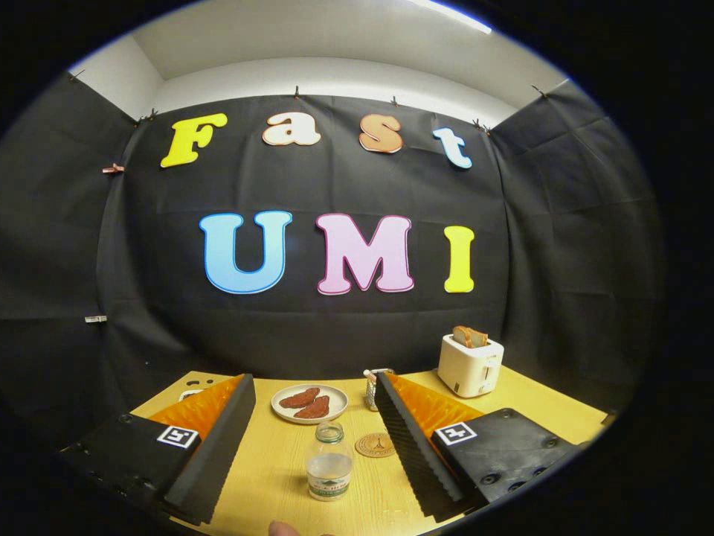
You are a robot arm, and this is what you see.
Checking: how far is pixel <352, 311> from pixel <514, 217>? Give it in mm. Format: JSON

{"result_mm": 946}

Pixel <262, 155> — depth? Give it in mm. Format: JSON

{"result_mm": 758}

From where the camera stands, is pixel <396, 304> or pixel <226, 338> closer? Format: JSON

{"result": "pixel <226, 338>"}

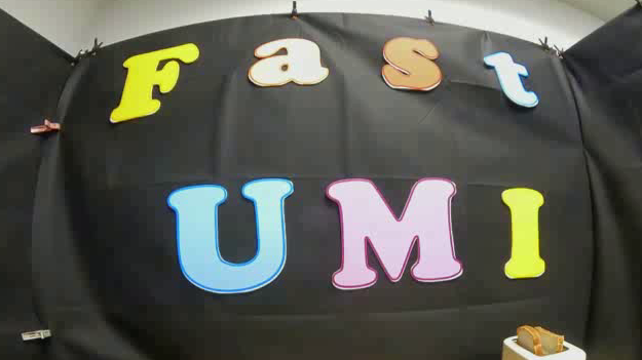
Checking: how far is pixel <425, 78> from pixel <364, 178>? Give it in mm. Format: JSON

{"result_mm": 450}

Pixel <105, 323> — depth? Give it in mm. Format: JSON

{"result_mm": 692}

